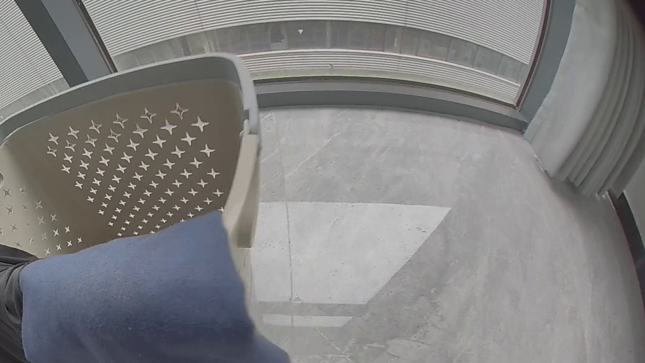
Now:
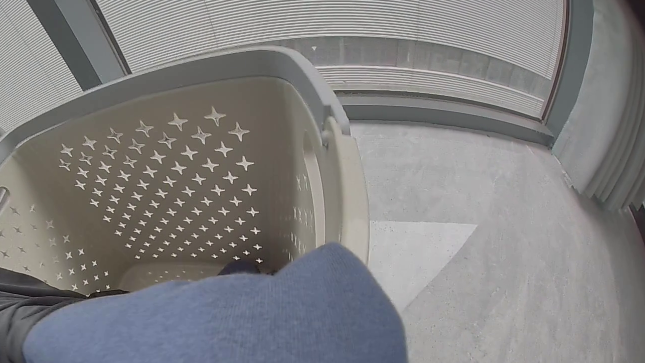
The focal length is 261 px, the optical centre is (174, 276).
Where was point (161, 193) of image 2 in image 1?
[137, 176]
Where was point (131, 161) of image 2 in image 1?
[110, 148]
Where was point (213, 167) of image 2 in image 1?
[181, 154]
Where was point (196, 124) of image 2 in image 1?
[164, 118]
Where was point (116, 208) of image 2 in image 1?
[98, 189]
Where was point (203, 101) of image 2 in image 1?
[169, 98]
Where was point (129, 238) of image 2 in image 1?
[111, 216]
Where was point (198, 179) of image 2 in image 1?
[169, 164]
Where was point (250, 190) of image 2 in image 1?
[213, 173]
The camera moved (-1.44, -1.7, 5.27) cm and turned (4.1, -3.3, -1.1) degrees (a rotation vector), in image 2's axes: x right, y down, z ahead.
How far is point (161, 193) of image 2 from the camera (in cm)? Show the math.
In image 1: (137, 176)
Lens distortion: small
Corrected for the turn = (137, 176) rotated by (-4.1, 3.3, 1.1) degrees = (155, 197)
Shift in x = 155 − 161 = -6 px, too small to triangulate
Depth ≈ 34.7 cm
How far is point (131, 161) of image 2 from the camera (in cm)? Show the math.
In image 1: (110, 148)
Lens distortion: too large to triangulate
Depth ≈ 30.9 cm
